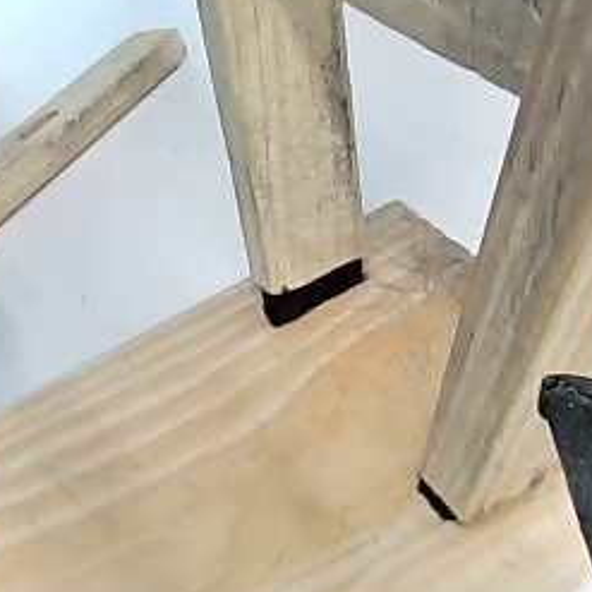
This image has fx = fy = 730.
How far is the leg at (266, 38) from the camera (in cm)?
19.9
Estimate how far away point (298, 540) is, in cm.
20.9
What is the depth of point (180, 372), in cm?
26.6
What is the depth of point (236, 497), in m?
0.224
